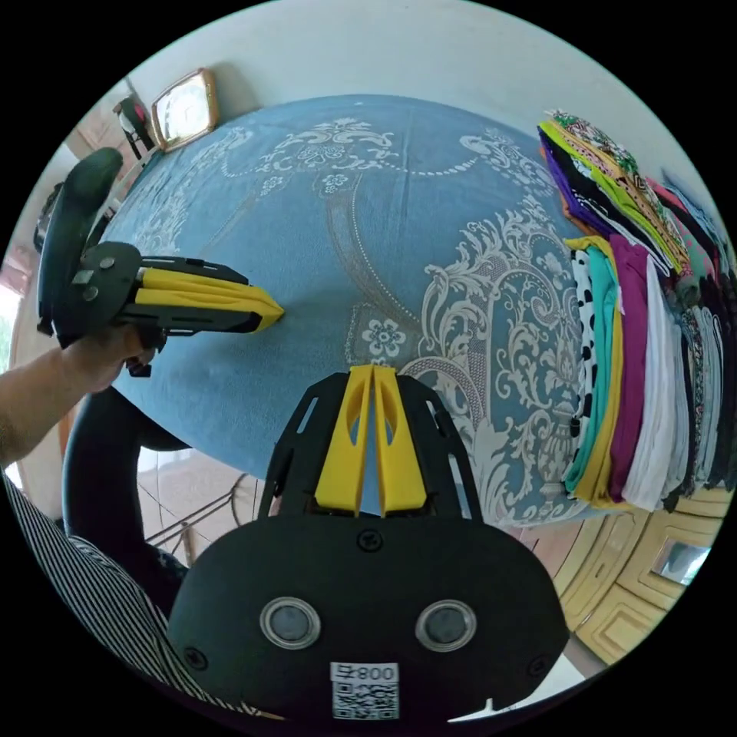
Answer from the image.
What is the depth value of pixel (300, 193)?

Roughly 11.9in from the viewpoint.

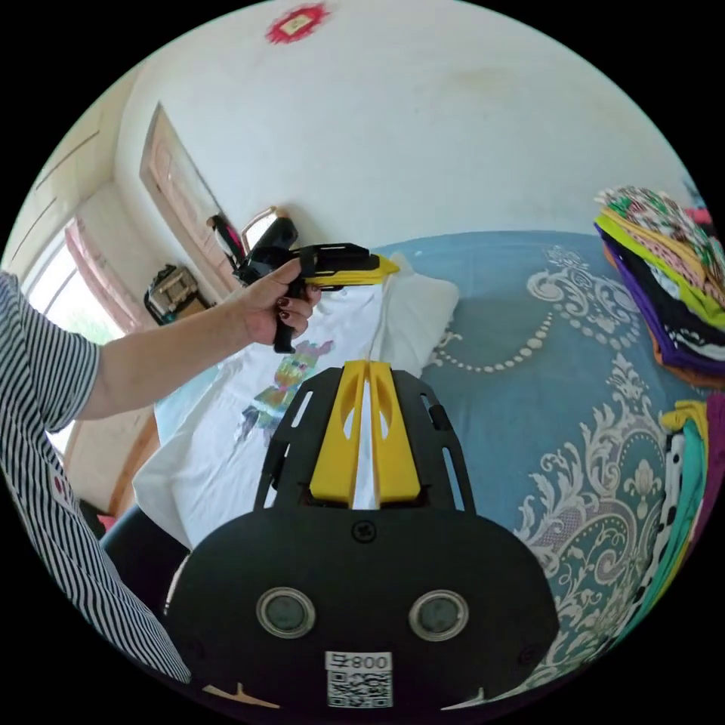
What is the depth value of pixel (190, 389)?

Roughly 29.4in from the viewpoint.

